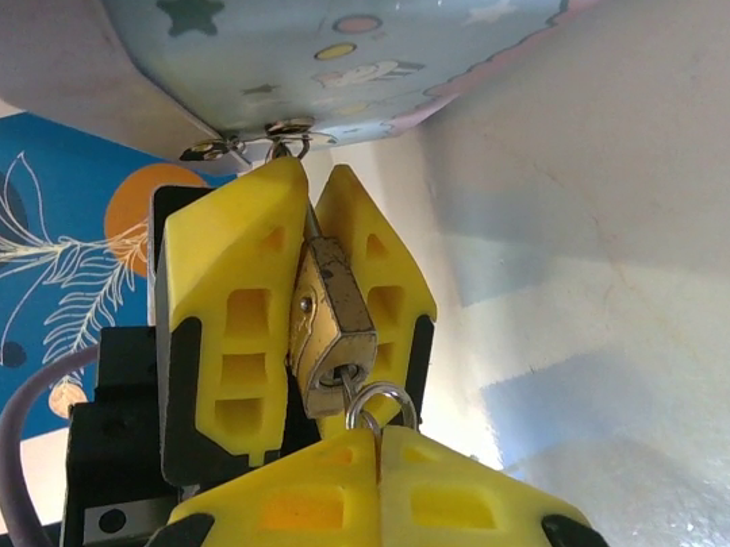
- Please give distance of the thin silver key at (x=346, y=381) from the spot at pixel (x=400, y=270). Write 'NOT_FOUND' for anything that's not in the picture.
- 0.028 metres.
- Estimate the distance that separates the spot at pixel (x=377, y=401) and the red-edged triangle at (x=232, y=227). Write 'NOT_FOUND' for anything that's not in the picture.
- NOT_FOUND
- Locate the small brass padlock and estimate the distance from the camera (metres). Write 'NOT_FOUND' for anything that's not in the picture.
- (x=330, y=314), 0.098 metres
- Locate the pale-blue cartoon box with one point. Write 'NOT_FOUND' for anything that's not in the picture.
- (x=346, y=23)
